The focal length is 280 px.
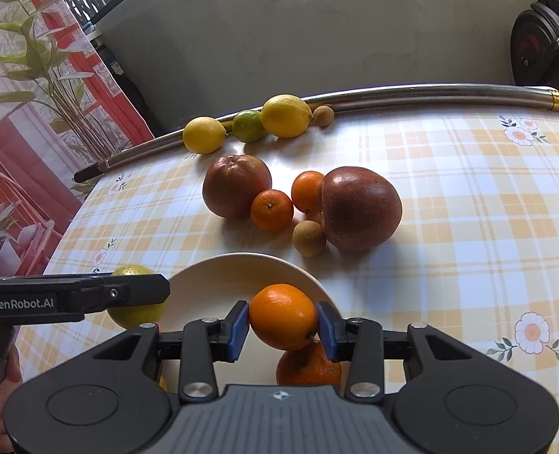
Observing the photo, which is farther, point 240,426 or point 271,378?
point 271,378

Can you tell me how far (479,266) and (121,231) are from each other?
1.392ft

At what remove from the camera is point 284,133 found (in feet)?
1.119

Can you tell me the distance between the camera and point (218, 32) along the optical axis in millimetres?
1144

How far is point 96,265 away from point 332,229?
334 mm

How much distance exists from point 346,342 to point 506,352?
0.134m

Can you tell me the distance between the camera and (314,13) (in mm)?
998

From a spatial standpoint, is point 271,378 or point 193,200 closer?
point 271,378

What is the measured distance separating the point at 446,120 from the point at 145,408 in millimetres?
368

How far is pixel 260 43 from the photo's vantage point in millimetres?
1169

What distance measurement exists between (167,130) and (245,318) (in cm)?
183.5

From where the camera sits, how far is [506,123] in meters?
0.246

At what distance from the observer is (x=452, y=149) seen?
0.821ft

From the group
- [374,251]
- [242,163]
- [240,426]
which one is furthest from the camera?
[242,163]

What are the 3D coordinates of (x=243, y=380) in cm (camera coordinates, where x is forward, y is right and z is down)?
(18.1, -2.6, 10.9)

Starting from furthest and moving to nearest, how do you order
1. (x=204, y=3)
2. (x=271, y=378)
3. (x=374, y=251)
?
(x=204, y=3), (x=374, y=251), (x=271, y=378)

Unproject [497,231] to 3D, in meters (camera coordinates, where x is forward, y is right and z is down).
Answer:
(0.180, 0.176, 0.002)

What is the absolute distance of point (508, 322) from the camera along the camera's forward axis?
0.138 m

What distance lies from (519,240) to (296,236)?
188 millimetres

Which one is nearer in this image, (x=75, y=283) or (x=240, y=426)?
(x=240, y=426)

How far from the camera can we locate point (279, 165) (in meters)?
0.328

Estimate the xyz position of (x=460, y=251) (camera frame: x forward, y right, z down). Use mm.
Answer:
(185, 138, 17)

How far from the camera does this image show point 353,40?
106.5 centimetres
